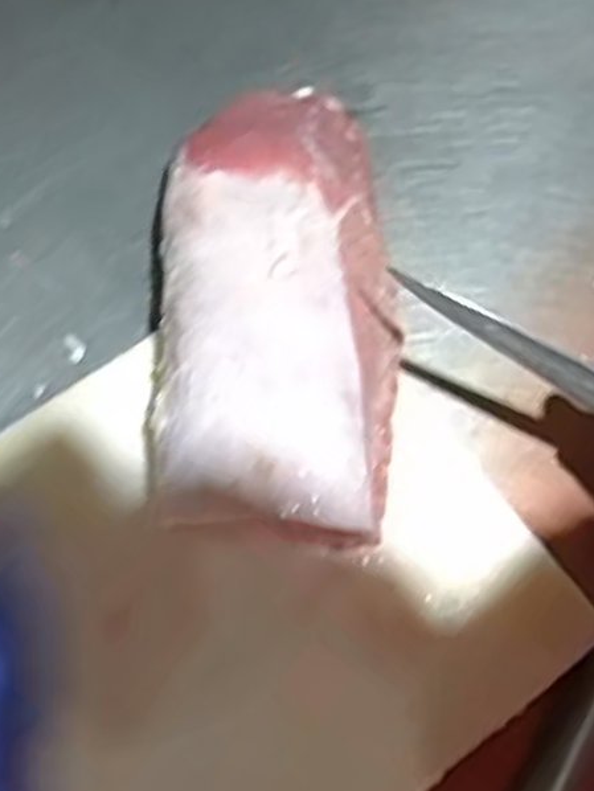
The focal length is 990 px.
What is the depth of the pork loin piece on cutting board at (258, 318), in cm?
59.5
